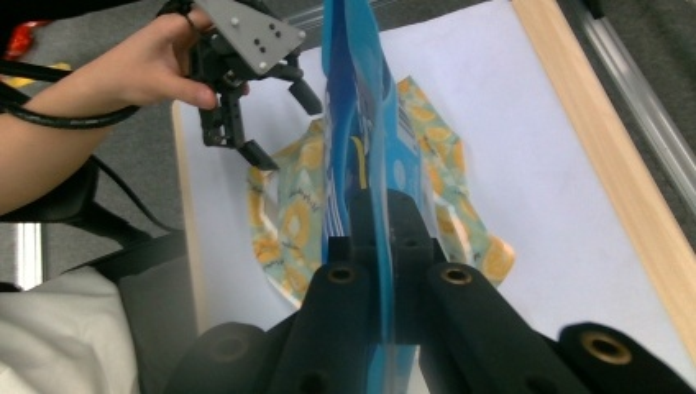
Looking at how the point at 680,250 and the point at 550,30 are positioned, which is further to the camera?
the point at 550,30

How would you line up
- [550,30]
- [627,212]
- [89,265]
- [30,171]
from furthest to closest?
1. [89,265]
2. [550,30]
3. [627,212]
4. [30,171]

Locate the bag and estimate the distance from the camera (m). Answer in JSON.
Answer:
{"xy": [288, 222], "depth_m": 0.355}

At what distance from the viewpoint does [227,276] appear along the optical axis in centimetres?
44.3

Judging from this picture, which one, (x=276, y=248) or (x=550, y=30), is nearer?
(x=276, y=248)

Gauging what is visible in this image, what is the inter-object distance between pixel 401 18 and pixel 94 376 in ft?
3.667

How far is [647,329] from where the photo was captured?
1.246 feet

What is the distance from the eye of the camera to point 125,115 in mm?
358

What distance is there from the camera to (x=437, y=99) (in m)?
0.477

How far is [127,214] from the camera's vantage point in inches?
48.37

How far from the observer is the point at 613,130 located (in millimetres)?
454

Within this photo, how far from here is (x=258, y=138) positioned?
491 millimetres

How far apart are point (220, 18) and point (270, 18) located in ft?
0.133

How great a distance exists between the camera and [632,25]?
1.170 metres

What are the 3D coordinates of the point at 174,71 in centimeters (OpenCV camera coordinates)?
(-15.4, -11.2, 31.7)

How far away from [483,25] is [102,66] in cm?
46.8

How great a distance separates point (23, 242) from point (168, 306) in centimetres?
109.2

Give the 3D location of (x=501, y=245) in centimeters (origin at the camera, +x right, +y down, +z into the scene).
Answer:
(13.1, 4.2, 30.3)

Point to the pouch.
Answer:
(353, 123)
